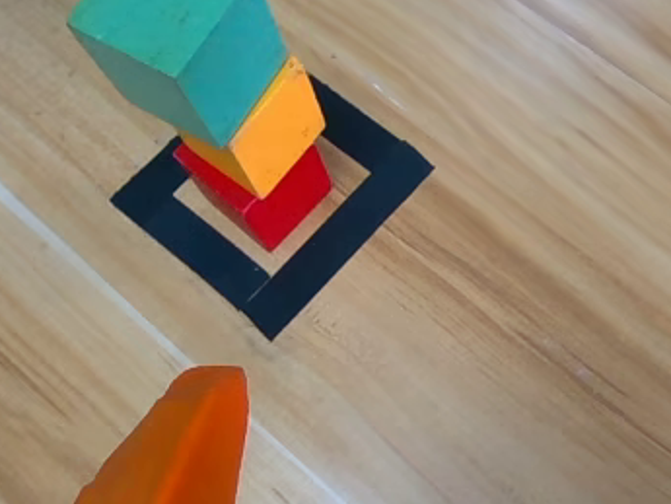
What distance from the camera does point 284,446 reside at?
30.3 cm

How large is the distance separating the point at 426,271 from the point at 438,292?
1.1 cm

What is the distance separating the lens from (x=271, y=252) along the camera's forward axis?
334 millimetres

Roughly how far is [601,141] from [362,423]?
0.158 m

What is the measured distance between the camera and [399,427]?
0.973ft

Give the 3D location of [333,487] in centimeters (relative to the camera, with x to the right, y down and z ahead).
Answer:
(-0.1, 9.2, 29.3)

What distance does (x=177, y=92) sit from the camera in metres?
0.233

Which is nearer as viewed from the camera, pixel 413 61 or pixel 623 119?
pixel 623 119

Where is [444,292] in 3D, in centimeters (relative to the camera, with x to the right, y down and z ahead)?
(4.5, 1.7, 31.3)

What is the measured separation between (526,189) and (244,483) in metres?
0.168

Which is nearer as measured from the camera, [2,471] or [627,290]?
[627,290]

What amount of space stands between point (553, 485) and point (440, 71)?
0.620 feet

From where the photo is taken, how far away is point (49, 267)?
0.353 meters

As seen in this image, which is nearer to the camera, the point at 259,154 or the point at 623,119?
the point at 259,154

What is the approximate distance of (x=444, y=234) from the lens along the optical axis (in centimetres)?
32.3

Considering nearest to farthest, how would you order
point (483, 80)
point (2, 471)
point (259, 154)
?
1. point (259, 154)
2. point (2, 471)
3. point (483, 80)

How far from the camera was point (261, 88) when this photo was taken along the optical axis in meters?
0.260

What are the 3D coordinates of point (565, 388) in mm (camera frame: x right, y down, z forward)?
(91, 53, 289)

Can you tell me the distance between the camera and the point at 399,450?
293 mm

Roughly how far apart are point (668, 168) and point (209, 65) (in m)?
0.194

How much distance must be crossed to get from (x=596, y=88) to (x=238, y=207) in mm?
164

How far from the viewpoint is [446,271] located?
1.040ft

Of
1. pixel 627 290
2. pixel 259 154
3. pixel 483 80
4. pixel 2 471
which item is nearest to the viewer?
pixel 259 154
